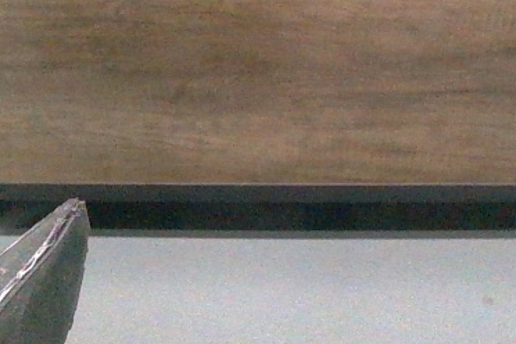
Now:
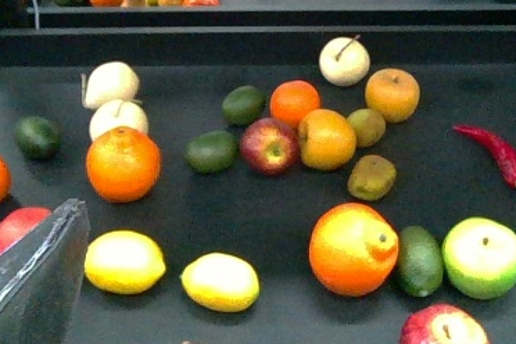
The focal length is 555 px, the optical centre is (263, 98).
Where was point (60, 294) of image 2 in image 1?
on the gripper
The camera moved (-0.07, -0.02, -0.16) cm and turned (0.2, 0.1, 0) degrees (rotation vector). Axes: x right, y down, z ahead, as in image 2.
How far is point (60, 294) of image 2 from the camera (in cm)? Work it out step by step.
In image 1: it moves with the camera, so can't triangulate
Estimated depth ~ 8.9 cm
